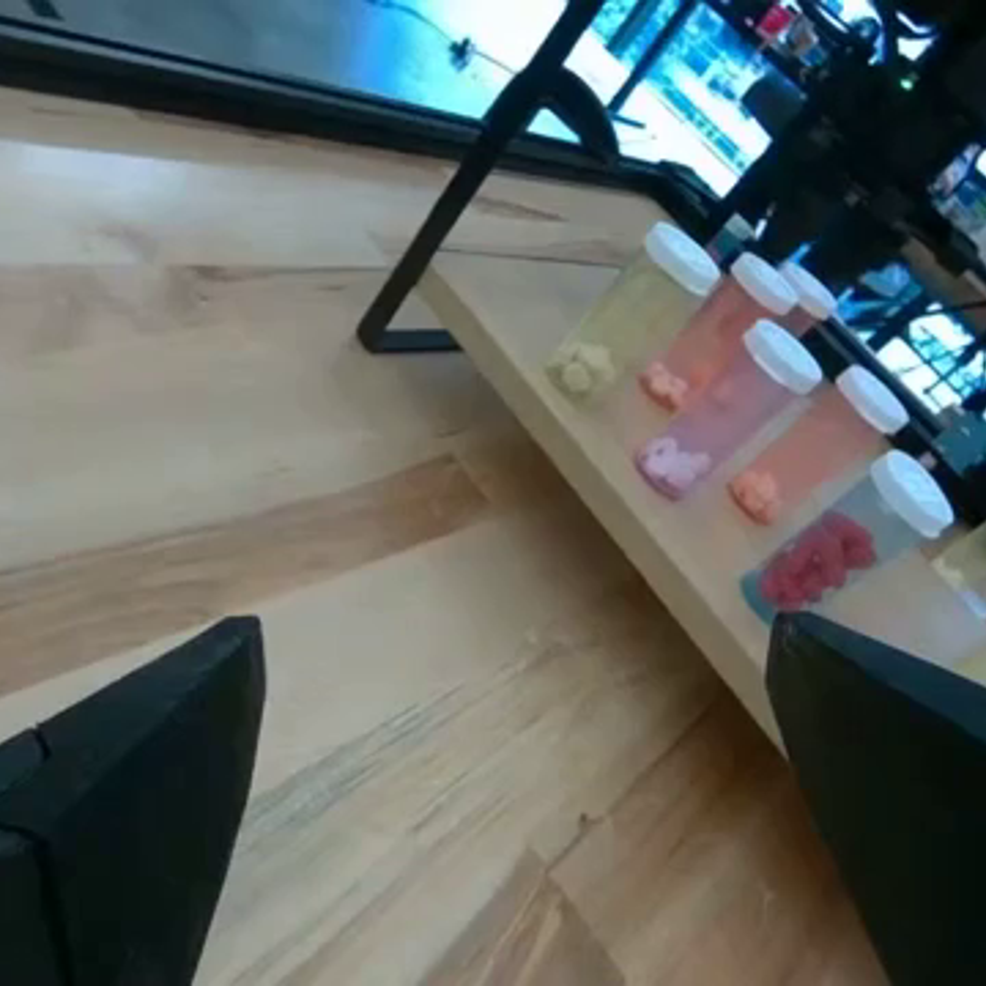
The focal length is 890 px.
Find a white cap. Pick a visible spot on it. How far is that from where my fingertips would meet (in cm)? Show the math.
Where the fingertips would meet: at (518, 656), depth ~ 11.0 cm
White cap: at (905, 483), depth ~ 25.6 cm
Forward = object depth - fingertip depth = 25.6 - 11.0 = 14.6 cm
Right of the fingertips ~ 12.6 cm
Down from the fingertips ~ -2.4 cm
Straight-line distance = sqrt(forward**2 + right**2 + down**2) = sqrt(14.6**2 + 12.6**2 + (-2.4)**2) = 19.4 cm
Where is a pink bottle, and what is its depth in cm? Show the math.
Location: (770, 379)
Opposite edges: (653, 486), (797, 343)
Apparent span = sqrt((797 - 653)**2 + (486 - 343)**2) = 203 px
Real span ~ 6.3 cm
Distance from the camera = focal length * real span / apparent span = 890 * 6.3 / 203 = 27.6 cm
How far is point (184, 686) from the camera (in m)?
0.084
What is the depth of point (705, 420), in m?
0.292
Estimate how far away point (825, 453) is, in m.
0.307
